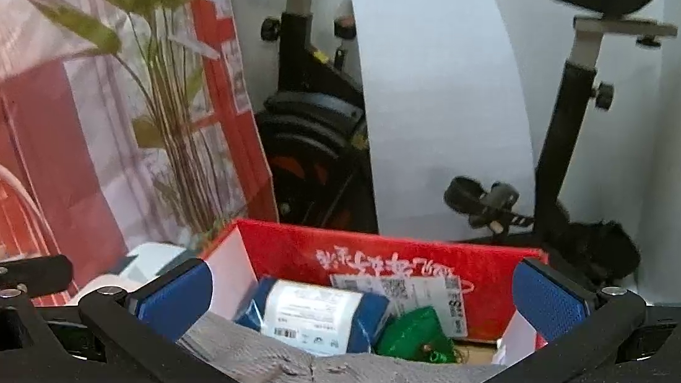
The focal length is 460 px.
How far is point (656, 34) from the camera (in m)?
0.695
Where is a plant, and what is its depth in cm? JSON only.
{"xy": [149, 30], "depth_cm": 66.3}
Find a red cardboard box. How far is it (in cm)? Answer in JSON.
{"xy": [372, 246], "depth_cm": 41.5}
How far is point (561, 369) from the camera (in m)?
0.061
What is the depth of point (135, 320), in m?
0.074
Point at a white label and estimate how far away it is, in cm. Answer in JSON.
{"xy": [316, 308], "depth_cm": 41.0}
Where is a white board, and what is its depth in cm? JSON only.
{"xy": [440, 104], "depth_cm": 90.1}
